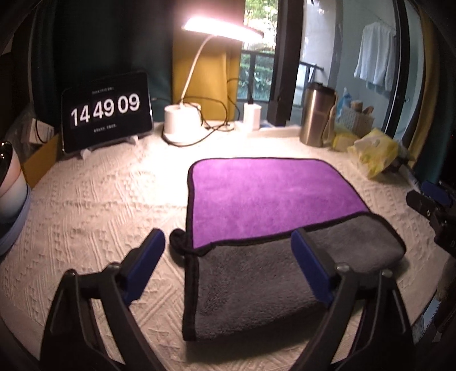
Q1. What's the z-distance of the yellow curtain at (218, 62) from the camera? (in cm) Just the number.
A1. 34.4

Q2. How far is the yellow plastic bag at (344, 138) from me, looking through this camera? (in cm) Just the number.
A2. 39.0

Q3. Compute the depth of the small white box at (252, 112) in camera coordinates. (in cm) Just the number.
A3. 38.7

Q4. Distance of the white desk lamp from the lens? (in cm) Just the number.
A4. 38.3

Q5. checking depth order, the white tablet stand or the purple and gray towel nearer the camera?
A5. purple and gray towel

